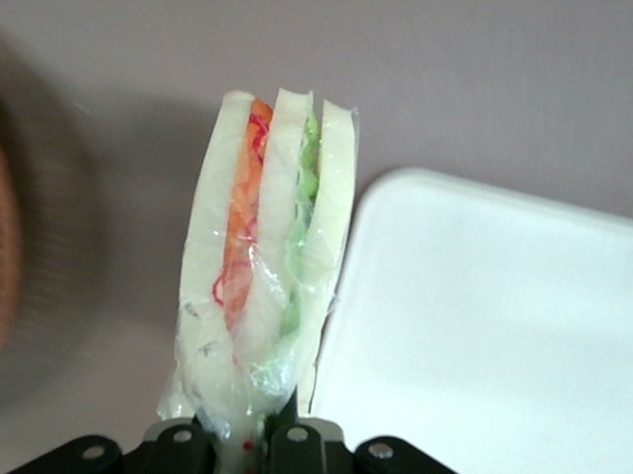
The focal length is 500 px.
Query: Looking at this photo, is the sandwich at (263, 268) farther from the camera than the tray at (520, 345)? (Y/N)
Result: N
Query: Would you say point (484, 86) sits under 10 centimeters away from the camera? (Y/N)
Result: N
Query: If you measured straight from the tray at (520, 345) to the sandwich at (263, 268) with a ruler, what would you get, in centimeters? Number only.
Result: 26.7
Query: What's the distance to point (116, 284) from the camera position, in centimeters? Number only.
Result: 33.2
